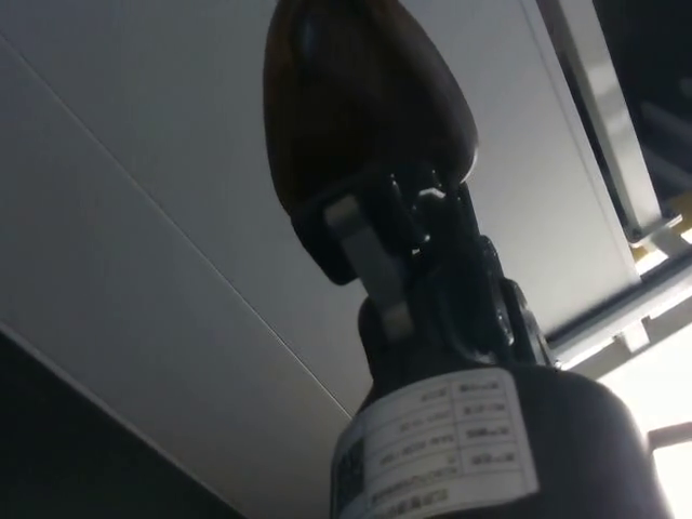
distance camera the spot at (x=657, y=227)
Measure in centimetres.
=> 214.1 cm.
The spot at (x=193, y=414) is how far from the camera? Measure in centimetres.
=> 155.4 cm.
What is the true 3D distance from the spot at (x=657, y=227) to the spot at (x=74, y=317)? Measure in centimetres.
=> 176.4 cm.
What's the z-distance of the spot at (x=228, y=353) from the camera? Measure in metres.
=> 1.481 m.
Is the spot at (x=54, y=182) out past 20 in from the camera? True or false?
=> True.
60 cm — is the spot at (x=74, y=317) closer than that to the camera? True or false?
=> False.
